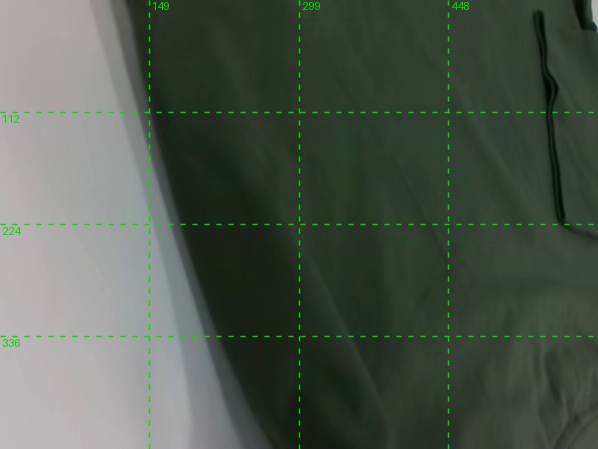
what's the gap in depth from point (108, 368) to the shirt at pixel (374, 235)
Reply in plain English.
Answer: From the camera, the shirt at pixel (374, 235) is more distant than point (108, 368) by 85 mm.
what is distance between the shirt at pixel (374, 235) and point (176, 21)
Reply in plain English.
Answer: A straight line from the shirt at pixel (374, 235) to point (176, 21) would be 115 mm long.
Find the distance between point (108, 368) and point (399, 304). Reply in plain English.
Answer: Measured point to point, point (108, 368) and point (399, 304) are 128 mm apart.
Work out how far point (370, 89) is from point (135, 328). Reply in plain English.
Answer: Straight-line distance, point (370, 89) to point (135, 328): 164 mm.
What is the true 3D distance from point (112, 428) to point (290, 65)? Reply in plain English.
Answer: The 3D distance between point (112, 428) and point (290, 65) comes to 154 mm.
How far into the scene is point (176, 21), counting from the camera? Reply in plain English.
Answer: Point (176, 21) appears at a camera distance of 203 mm.
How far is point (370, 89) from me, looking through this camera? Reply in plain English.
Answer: Point (370, 89) has a depth from the camera of 272 mm.
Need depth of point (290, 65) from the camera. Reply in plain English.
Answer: Point (290, 65) lies at roughly 237 mm from the camera.
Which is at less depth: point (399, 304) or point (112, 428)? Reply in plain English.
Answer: Point (399, 304) and point (112, 428) differ in depth, and the closer of them is point (112, 428).
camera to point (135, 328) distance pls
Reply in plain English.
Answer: Point (135, 328) is at a depth of 168 mm.
